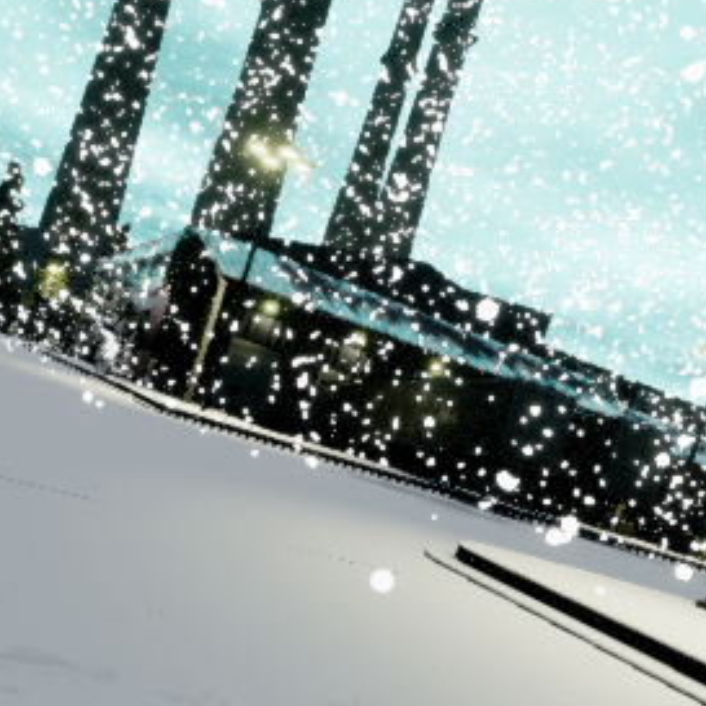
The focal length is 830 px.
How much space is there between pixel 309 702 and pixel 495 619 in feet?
13.9

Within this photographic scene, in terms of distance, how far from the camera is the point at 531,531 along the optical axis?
24.5m

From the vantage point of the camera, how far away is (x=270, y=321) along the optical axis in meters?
41.1

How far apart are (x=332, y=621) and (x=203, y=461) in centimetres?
878

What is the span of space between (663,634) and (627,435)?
24221 mm

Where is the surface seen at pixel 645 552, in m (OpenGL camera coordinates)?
(11.61, -8.29, -33.96)

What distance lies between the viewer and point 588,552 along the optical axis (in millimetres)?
23071

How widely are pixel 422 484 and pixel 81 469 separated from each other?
21.7 meters

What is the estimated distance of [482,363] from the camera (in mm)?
40562

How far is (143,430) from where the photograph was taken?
53.4 feet

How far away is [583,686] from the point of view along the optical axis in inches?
230

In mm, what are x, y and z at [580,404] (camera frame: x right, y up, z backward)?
(11024, -2937, -42323)

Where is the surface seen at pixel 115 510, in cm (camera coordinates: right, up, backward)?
(-205, -138, -678)

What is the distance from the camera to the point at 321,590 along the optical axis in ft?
20.5

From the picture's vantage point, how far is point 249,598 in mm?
5219

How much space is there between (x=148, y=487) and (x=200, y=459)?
537 cm

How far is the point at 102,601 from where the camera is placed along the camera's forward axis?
4.09 m
